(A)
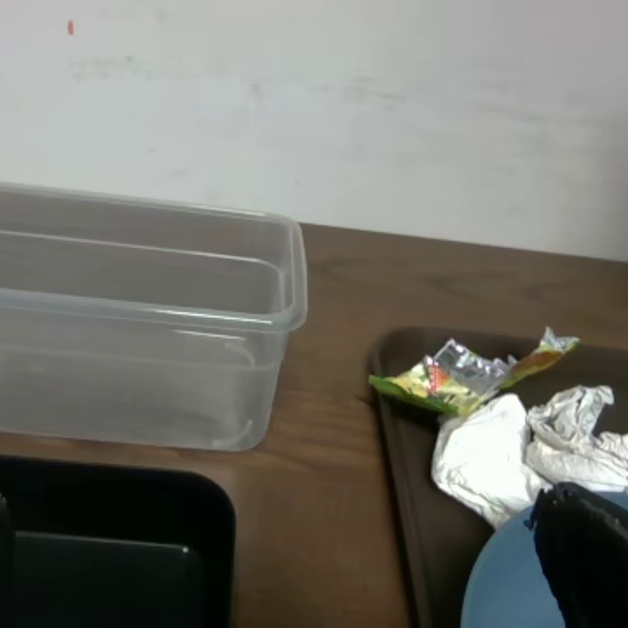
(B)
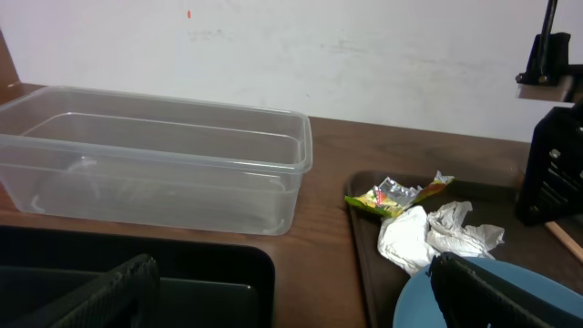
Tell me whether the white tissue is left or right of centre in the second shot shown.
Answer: right
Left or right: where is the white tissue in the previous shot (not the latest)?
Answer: right
